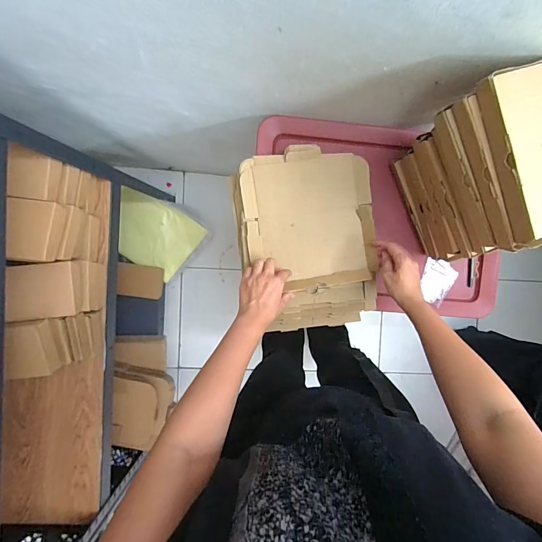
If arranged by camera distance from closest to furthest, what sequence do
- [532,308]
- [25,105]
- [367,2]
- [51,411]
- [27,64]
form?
[367,2] → [27,64] → [25,105] → [51,411] → [532,308]

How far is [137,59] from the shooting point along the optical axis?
1.724 feet

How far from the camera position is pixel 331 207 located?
65.2 cm

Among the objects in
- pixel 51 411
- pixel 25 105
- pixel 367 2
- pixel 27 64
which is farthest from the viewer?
pixel 51 411

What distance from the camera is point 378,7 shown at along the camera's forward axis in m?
0.342

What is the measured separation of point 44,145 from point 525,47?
28.89 inches

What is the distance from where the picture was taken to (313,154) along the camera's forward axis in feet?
2.076

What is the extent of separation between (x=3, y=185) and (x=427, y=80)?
25.27 inches

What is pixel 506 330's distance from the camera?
60.77 inches

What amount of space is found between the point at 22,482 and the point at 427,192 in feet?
3.729

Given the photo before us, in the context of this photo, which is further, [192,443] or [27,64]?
[27,64]

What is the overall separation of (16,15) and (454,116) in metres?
0.568

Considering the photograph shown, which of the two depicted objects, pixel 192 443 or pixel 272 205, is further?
pixel 272 205

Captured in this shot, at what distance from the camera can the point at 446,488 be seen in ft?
0.781

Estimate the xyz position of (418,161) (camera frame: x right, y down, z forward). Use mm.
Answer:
(255, -187, 547)

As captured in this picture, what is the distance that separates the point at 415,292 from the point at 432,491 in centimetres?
33.7

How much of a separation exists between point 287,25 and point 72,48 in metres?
0.328

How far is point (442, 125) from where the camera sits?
44.2 centimetres

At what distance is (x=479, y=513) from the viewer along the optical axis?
0.218 m

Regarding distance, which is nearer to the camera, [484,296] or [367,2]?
[367,2]

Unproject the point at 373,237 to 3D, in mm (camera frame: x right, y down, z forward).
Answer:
(207, -66, 642)

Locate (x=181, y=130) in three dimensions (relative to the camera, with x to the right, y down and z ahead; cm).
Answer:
(-20.2, -33.3, 83.1)

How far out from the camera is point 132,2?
39.9 cm
